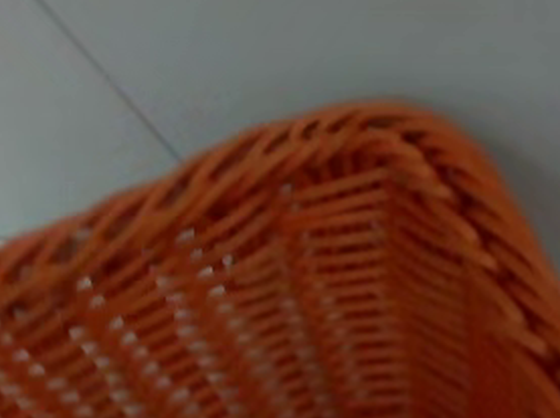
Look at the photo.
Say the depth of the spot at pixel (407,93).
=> 0.276 m
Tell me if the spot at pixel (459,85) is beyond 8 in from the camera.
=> Yes
